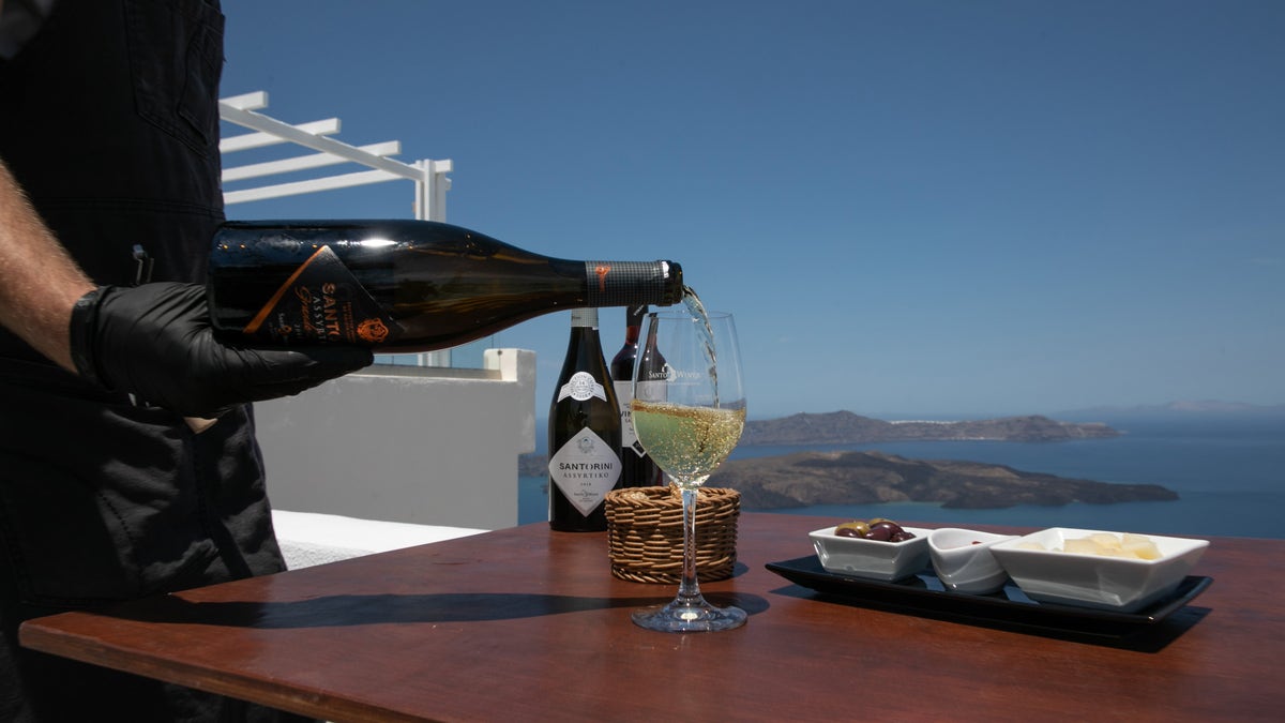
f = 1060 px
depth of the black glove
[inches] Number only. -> 25.4
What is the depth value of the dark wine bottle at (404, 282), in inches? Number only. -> 28.1
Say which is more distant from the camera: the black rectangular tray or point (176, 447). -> point (176, 447)
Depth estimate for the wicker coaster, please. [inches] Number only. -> 30.9
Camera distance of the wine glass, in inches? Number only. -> 27.1
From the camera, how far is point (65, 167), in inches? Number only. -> 33.8
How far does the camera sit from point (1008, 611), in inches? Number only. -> 25.2
